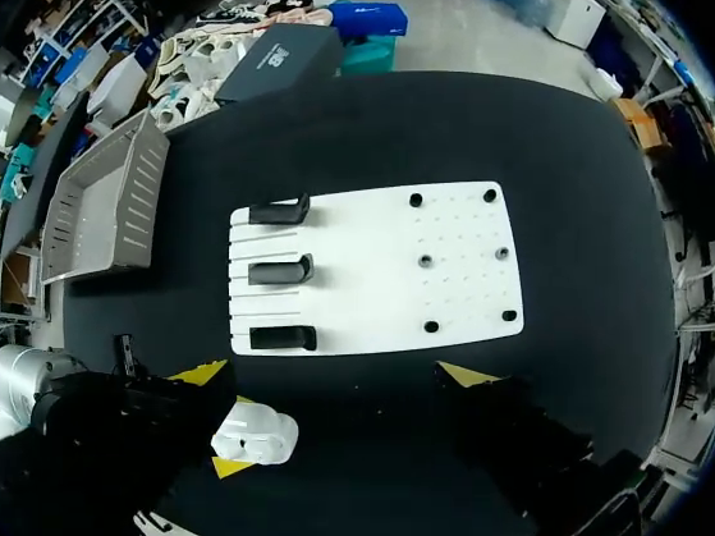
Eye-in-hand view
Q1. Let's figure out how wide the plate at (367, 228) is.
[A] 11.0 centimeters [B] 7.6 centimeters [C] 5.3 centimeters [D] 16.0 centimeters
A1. [D] 16.0 centimeters

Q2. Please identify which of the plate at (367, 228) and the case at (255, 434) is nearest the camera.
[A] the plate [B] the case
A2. [B] the case

